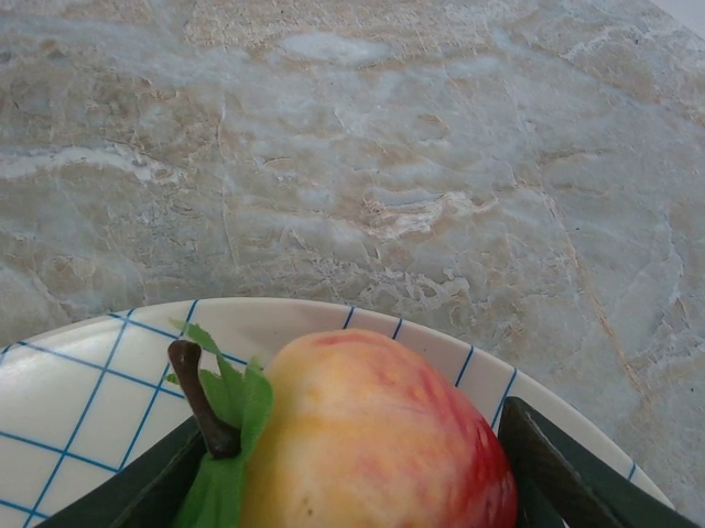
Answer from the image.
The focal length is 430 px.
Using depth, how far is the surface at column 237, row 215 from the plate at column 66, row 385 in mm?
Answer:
59 millimetres
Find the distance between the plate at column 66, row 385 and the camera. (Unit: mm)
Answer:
95 millimetres
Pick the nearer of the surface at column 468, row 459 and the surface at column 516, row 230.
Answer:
the surface at column 468, row 459
